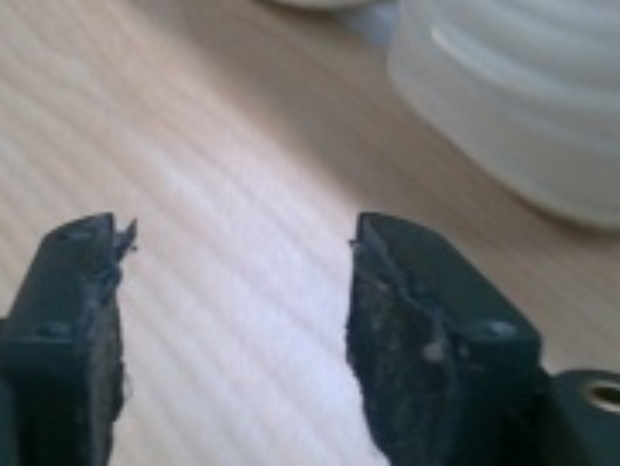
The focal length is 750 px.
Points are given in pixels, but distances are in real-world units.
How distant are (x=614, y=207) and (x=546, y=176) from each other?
1.7cm

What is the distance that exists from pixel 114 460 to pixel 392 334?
9.6 centimetres

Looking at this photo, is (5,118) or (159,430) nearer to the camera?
(159,430)

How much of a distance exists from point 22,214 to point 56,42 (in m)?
0.066

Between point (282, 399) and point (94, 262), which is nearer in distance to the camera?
point (94, 262)

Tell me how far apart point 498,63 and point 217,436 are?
9.6 centimetres

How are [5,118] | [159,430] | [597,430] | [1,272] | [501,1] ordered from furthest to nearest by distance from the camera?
[5,118], [1,272], [159,430], [501,1], [597,430]

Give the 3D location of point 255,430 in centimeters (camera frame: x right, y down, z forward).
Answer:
(-1.3, 4.4, 16.6)

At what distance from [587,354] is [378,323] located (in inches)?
3.85

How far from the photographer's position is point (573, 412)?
72 mm

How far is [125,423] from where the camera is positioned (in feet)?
0.544

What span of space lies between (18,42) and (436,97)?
140 millimetres

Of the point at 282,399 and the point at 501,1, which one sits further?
the point at 282,399

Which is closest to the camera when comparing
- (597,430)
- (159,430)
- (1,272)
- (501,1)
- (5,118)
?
(597,430)

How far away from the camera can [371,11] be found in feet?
0.717

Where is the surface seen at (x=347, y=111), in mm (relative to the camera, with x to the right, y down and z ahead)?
(10, -34, 213)

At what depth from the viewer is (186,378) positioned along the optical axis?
172 mm

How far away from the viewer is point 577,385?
77mm

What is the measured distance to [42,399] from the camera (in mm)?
70

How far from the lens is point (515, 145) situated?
0.523ft

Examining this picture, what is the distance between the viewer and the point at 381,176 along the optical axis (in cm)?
20.1

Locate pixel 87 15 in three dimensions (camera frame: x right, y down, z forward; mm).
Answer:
(-73, -72, 237)

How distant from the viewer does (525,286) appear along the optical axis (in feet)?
0.606
